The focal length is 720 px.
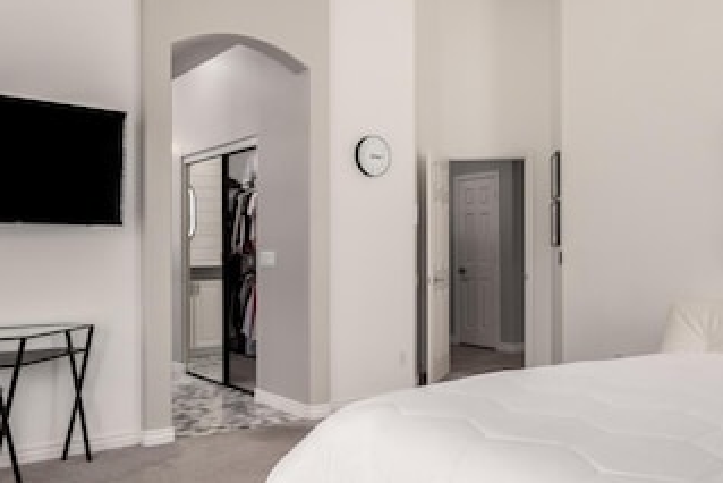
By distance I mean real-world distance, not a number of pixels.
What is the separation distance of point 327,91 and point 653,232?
6.82ft

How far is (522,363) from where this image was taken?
6.82 meters

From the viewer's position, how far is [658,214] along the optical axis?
393 cm

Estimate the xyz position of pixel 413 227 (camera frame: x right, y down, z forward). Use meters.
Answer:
(0.34, -0.09, 4.76)

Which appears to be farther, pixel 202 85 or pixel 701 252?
pixel 202 85

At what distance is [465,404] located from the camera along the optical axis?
1872 mm

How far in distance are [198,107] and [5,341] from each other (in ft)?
10.5

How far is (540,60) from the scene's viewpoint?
207 inches

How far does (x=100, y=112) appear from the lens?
12.0 ft

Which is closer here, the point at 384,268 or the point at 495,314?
the point at 384,268

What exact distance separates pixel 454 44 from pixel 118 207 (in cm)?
303

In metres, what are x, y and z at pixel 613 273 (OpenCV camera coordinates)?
(1.42, 0.18, 4.13)

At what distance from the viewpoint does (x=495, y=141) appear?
553 cm

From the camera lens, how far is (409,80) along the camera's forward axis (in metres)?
4.75

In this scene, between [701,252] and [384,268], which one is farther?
[384,268]

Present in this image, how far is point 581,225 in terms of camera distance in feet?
14.1

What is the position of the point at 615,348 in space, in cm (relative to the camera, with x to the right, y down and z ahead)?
(144, 61, 412)

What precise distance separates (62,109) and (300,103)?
5.11ft

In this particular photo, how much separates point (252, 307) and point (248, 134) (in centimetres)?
172

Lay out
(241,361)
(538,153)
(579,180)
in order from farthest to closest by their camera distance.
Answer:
1. (241,361)
2. (538,153)
3. (579,180)

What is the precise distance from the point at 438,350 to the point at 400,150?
1.79 meters

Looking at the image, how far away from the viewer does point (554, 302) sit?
5.00m

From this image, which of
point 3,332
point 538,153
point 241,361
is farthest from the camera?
point 241,361
